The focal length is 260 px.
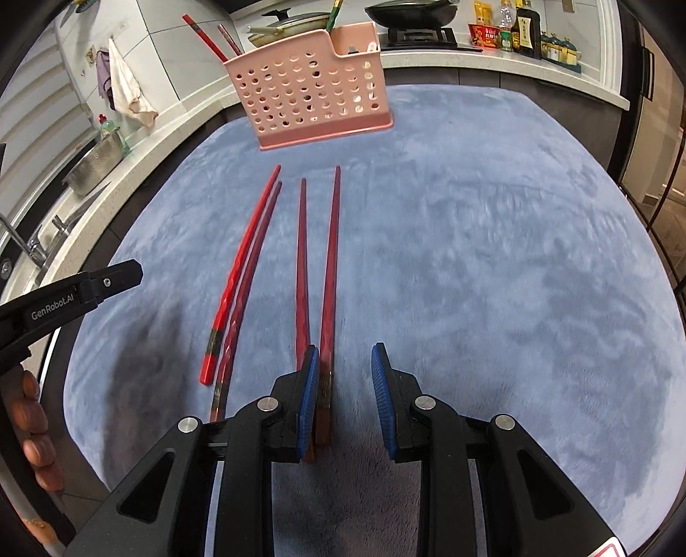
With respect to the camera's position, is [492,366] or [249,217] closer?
[492,366]

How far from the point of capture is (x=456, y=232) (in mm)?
173

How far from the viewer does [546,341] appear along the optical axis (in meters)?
0.117

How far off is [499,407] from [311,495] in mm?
105

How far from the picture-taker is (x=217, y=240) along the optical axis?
23.0cm

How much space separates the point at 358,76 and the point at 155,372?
1.161 ft

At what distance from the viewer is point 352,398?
13.0 centimetres

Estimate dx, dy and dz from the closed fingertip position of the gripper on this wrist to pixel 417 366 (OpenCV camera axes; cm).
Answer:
(3.7, 0.4, 0.2)

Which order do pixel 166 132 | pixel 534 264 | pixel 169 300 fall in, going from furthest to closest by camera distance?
pixel 166 132
pixel 169 300
pixel 534 264

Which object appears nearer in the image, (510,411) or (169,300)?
(510,411)

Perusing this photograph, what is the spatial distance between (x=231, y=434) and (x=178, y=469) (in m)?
0.020

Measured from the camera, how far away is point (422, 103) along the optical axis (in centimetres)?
32.3

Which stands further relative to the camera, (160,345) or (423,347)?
(160,345)

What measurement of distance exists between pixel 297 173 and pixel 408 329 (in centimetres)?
20.6

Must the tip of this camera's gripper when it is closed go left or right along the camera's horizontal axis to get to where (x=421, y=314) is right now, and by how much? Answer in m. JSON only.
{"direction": "right", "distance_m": 0.042}

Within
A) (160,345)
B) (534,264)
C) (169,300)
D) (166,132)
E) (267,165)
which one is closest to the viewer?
(534,264)

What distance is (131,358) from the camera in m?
0.178

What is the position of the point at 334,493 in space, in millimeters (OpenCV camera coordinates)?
(-5, 102, 102)

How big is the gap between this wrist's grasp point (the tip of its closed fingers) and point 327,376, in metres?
0.018

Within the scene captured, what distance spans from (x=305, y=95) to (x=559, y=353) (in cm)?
34.4

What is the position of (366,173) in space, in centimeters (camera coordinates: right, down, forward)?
(2.1, -10.8, 23.4)

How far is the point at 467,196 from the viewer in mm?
191

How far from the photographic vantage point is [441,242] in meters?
0.171

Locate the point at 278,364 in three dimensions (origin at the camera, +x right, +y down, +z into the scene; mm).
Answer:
(-39, 45, 149)

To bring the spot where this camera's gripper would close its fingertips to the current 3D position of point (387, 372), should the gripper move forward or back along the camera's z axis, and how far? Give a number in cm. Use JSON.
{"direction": "back", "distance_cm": 3.1}

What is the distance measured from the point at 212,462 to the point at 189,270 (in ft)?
0.658

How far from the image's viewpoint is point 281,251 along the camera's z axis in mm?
200
